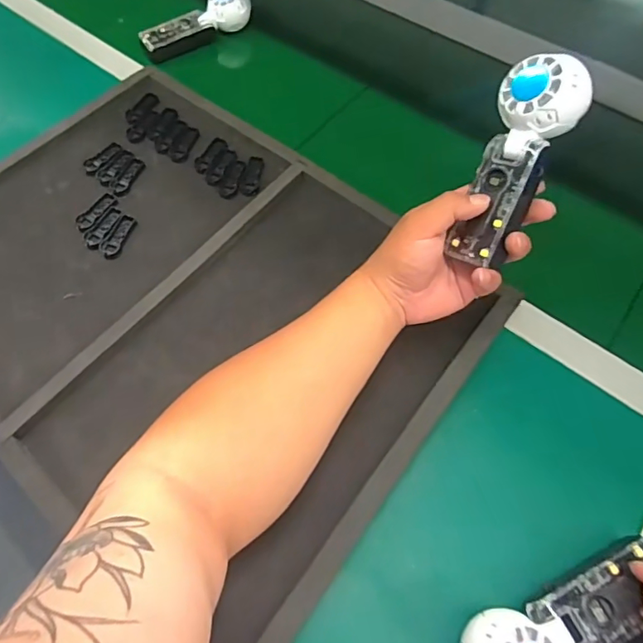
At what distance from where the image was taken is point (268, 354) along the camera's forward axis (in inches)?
16.02

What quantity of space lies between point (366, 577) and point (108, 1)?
898mm

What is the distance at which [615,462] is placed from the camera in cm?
48.7

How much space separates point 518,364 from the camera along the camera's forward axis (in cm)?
50.4

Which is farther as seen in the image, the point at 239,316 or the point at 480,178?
the point at 239,316

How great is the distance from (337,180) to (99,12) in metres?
0.549

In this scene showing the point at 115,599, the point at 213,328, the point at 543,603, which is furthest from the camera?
the point at 213,328

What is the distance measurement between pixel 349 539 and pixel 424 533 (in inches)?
2.50

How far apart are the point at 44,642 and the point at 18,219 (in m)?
0.462

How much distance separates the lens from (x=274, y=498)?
386 mm

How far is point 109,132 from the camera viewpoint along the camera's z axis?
23.01 inches

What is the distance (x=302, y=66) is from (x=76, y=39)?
0.352 m

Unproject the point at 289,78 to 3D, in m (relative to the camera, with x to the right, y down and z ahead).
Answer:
(-0.053, -0.396, 0.771)

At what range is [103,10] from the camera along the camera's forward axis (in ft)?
2.442

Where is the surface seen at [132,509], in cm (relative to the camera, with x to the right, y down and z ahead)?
(-11.6, 11.2, 30.9)

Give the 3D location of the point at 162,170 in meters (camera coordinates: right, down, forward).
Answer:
(-0.193, -0.184, 0.572)

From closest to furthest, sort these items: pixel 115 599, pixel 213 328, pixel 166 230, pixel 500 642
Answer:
pixel 115 599 < pixel 500 642 < pixel 213 328 < pixel 166 230

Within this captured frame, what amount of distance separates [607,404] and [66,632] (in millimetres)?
467

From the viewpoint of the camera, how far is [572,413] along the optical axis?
1.642 feet

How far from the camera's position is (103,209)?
0.537 m

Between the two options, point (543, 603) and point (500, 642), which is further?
point (543, 603)

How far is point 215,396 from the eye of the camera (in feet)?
1.240

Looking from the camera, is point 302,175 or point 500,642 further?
point 302,175
